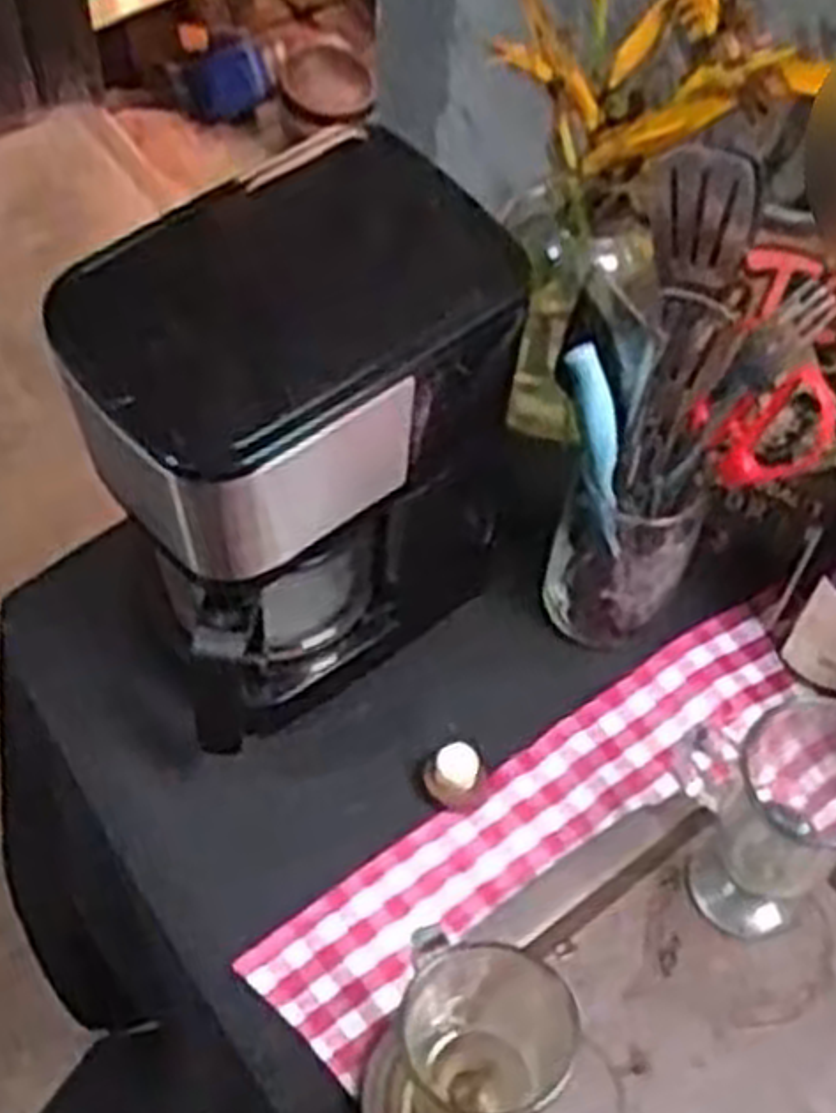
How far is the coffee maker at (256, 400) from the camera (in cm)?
71.9
